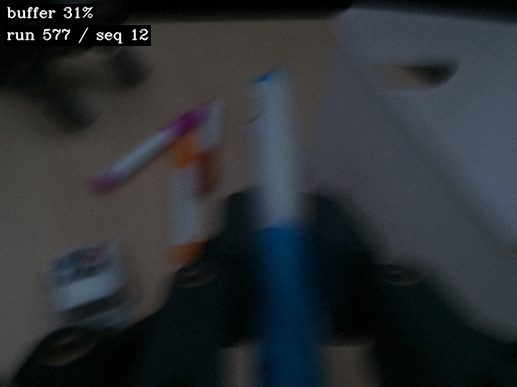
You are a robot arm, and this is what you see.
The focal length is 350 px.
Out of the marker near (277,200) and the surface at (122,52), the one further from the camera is the surface at (122,52).
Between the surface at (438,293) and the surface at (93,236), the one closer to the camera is the surface at (438,293).
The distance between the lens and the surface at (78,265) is 0.199 m.
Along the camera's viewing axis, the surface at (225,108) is 0.396 m out.
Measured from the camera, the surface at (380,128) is 0.181 m away.
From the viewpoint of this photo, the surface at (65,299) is 0.187 m away.
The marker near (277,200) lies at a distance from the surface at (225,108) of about 0.293 m.
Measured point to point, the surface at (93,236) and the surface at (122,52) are 0.215 m apart.
